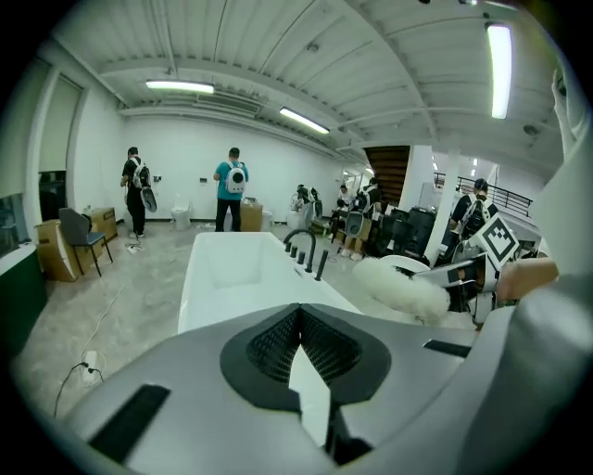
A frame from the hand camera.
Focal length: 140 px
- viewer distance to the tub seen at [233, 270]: 121 cm
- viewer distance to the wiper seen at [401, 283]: 19 cm
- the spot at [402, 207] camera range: 265 cm
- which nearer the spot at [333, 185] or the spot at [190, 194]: the spot at [190, 194]
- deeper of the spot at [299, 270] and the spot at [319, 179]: the spot at [319, 179]
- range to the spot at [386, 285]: 20 cm
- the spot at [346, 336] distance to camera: 6 cm
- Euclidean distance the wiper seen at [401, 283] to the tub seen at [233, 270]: 129 cm
